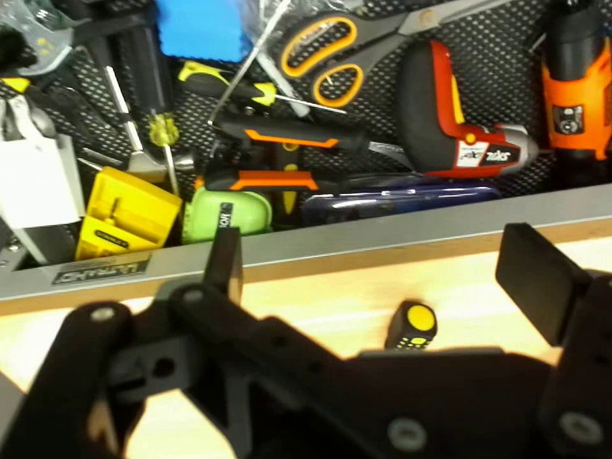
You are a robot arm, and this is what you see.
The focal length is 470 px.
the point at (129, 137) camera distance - 0.42 m.
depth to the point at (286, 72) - 0.40 m.
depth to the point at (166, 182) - 0.45 m.
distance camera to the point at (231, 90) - 0.41 m.
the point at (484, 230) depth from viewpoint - 0.40 m.
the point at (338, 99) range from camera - 0.43 m.
